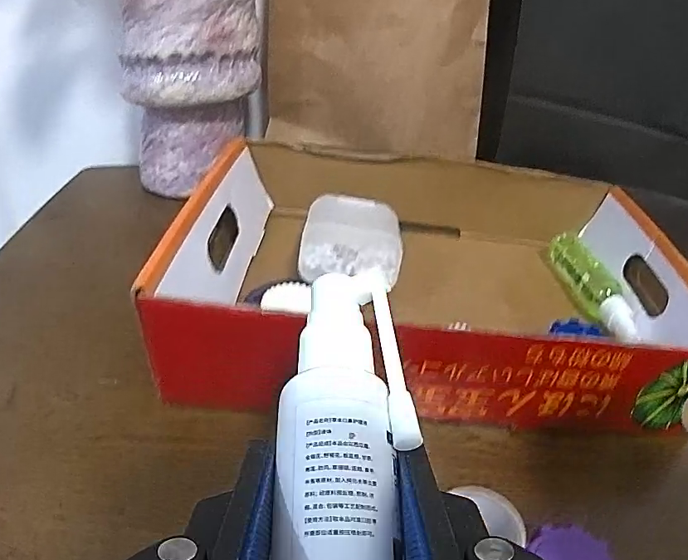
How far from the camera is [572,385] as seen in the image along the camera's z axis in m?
0.232

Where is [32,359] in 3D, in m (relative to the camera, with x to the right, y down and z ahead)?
(-0.191, 0.045, 0.269)

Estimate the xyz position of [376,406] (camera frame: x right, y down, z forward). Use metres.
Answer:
(0.007, 0.028, 0.112)

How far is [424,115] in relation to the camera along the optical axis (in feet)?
1.473

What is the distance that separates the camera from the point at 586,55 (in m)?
0.376

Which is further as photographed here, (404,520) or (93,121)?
(93,121)

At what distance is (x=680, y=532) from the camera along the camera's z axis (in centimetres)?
19.9

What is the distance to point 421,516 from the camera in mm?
83

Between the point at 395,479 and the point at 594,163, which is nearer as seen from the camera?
the point at 395,479

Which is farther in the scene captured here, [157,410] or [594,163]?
[594,163]

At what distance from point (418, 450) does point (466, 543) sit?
3.1 cm

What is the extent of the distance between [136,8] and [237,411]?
0.328 metres

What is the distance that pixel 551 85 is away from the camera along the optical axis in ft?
1.290

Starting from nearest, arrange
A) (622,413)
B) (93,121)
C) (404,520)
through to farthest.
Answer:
(404,520)
(622,413)
(93,121)

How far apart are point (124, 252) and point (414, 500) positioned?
0.348 metres

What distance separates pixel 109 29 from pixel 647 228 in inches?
21.67

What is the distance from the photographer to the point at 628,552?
19.2 cm

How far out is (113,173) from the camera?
20.06 inches

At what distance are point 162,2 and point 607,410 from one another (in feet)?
1.375

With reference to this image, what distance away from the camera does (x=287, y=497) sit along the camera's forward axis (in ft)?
0.319

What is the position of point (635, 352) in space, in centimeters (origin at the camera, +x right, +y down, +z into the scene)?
(14.1, 3.3, 21.7)

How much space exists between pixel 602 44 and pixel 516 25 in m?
0.080

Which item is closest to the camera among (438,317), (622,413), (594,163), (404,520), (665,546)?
(404,520)
